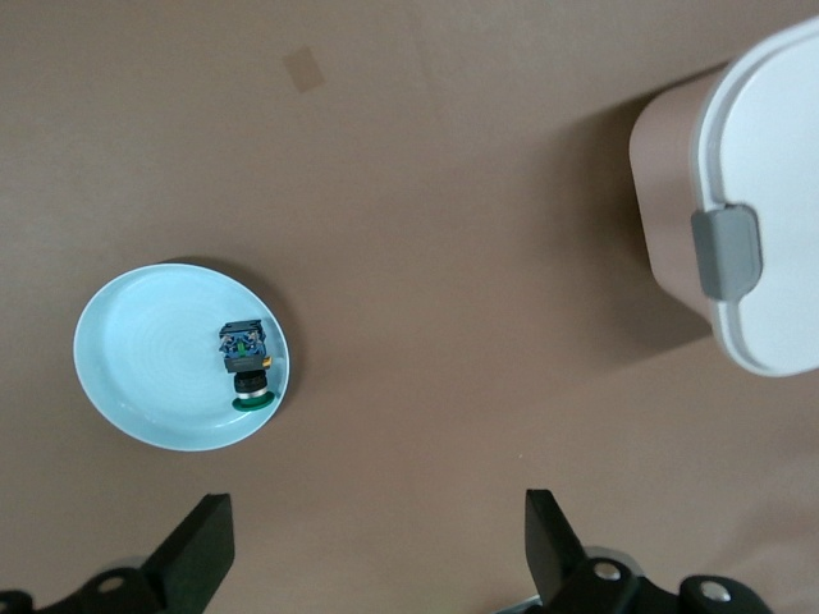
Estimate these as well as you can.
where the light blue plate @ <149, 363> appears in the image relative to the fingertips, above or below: Above.
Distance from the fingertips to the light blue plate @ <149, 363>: 37.8 centimetres.
